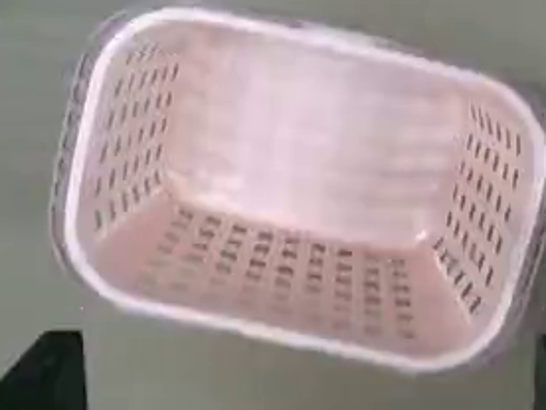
### How long is the pink basket located at 333,193 from one end to the other?
1) 0.073 m 2) 0.298 m 3) 0.148 m
2) 0.298 m

### How wide does the pink basket located at 333,193 measure?
1) 0.608 m 2) 0.198 m 3) 0.347 m 4) 0.113 m
2) 0.198 m

